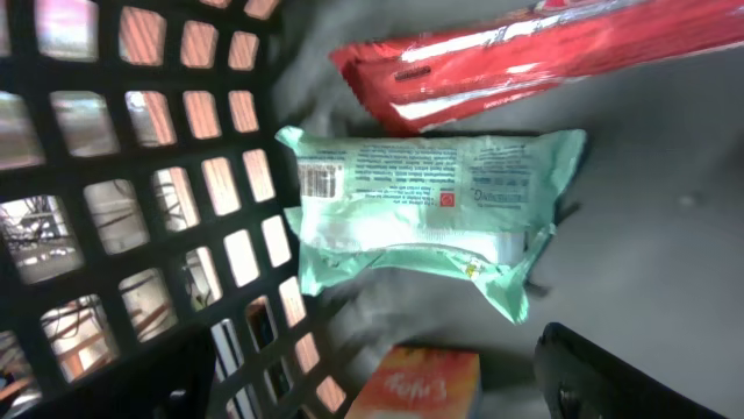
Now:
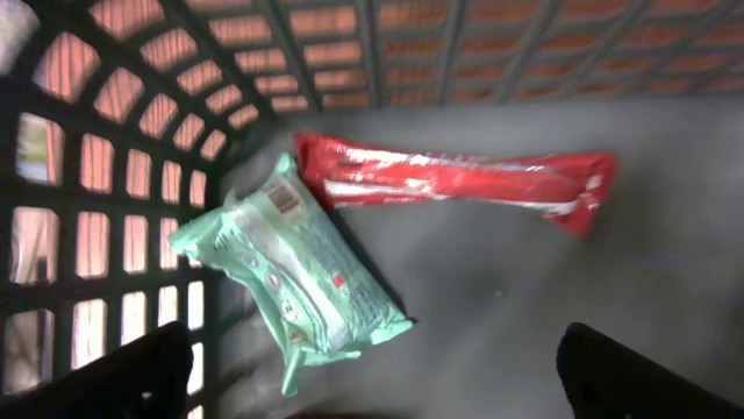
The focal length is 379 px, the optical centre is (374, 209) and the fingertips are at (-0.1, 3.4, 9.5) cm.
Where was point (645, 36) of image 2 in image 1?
out of view
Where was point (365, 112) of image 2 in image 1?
out of view
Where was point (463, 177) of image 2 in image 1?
[611, 33]
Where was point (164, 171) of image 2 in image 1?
[188, 106]
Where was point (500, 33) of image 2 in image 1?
out of view
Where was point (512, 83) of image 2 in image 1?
out of view
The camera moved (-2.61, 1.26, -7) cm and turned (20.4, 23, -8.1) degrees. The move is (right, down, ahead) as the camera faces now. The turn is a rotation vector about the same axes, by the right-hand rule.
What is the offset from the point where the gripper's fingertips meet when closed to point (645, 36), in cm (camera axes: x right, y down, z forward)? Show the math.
In image 1: out of view, so can't triangulate
Estimated depth ≈ 16.7 cm
Right of the camera ≈ 12.1 cm
Down from the camera ≈ -7.7 cm
Offset = (right, down, depth) - fingertips = (12.1, -7.7, 16.7) - (-0.1, 3.4, 9.5) = (12.2, -11.1, 7.2) cm
Between the fingers? no
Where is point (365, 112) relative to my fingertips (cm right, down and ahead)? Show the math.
In image 1: out of view, so can't triangulate
Estimated depth ≈ 23.5 cm
Right of the camera = (x - centre x) × depth / focal length = (365 - 374) × 23.5 / 379 = -0.6 cm
Down from the camera = (y - centre y) × depth / focal length = (112 - 209) × 23.5 / 379 = -6.0 cm
Offset = (right, down, depth) - fingertips = (-0.6, -6.0, 23.5) - (-0.1, 3.4, 9.5) = (-0.5, -9.4, 14.0) cm
Between the fingers? no
